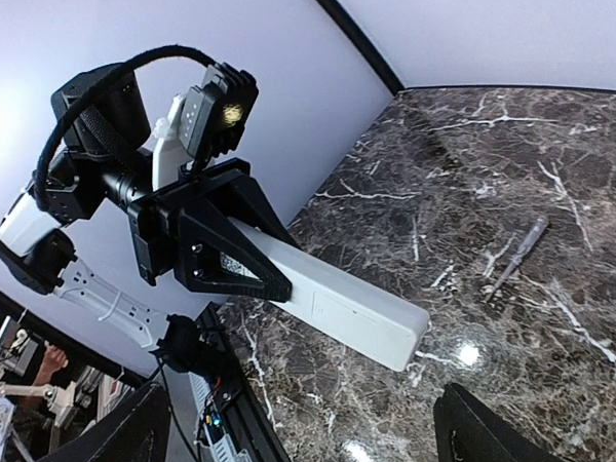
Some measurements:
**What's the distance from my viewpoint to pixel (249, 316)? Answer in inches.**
26.4 inches

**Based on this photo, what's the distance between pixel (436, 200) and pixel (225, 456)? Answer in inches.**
20.7 inches

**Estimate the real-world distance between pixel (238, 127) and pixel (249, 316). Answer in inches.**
20.9 inches

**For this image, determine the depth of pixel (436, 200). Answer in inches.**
20.5 inches

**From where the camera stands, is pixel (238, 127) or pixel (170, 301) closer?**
pixel (238, 127)

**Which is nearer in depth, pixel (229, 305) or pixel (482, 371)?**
pixel (482, 371)

